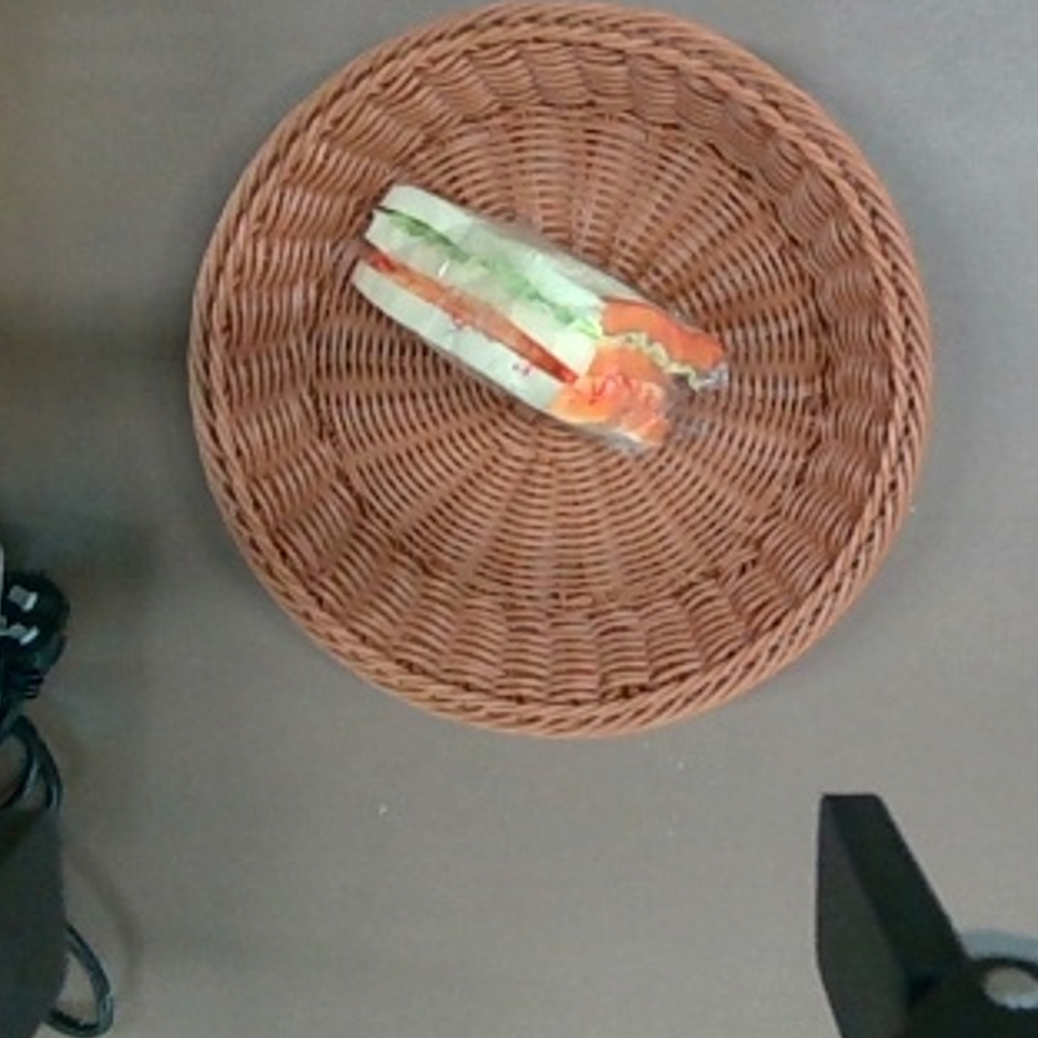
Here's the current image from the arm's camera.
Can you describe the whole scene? A round, reddish-brown wicker basket sits on a plain grey surface, with what looks like a wrapped sandwich lying inside it. A black plug and cable are at the left edge. Dark gripper fingers show at the lower left and lower right.
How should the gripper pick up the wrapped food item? Grip it gently across its narrow sides so that it isn't squashed.
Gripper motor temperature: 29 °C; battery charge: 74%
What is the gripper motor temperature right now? 29 °C
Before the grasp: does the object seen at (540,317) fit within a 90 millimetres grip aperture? yes
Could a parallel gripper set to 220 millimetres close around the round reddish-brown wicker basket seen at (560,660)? no
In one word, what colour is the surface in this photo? Grey
